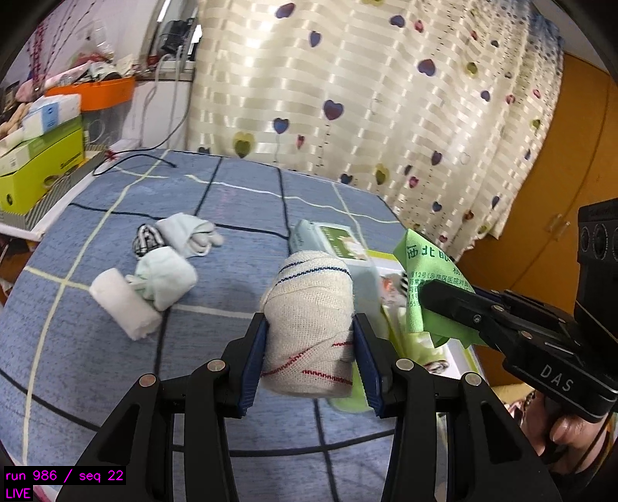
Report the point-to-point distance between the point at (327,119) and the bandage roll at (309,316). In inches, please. about 27.8 inches
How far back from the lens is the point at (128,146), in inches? about 19.7 inches
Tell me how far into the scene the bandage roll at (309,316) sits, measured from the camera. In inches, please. about 4.0 inches
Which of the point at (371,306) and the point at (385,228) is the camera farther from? the point at (385,228)
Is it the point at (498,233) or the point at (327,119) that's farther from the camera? the point at (498,233)
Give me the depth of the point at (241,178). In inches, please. about 20.3 inches
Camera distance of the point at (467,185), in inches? about 31.2 inches
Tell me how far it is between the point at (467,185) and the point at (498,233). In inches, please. about 11.6 inches
